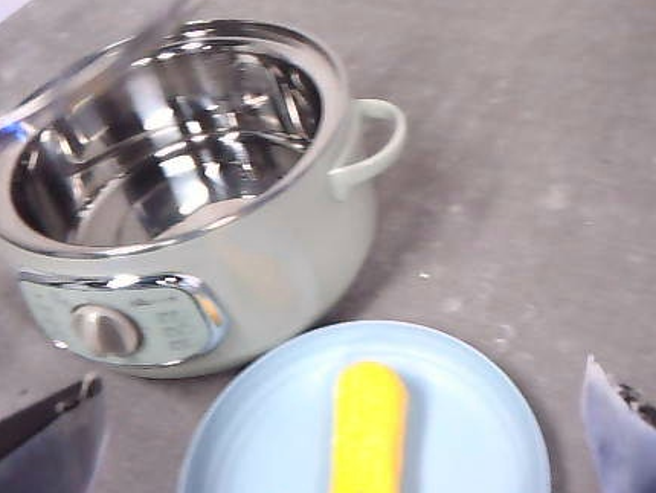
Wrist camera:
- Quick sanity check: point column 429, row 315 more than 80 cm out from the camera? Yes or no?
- No.
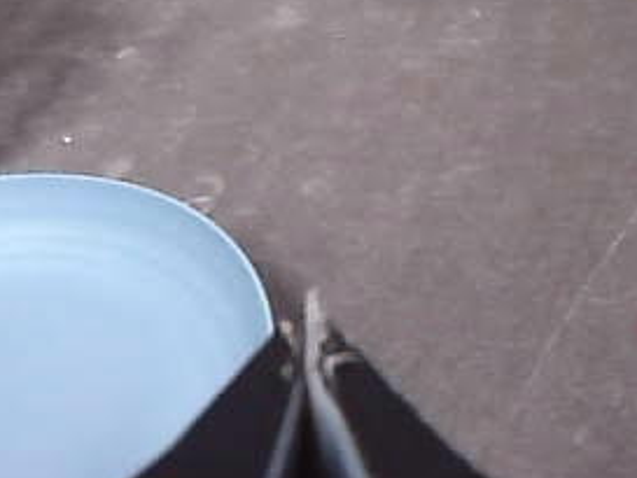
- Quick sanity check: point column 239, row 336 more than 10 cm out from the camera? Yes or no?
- Yes.
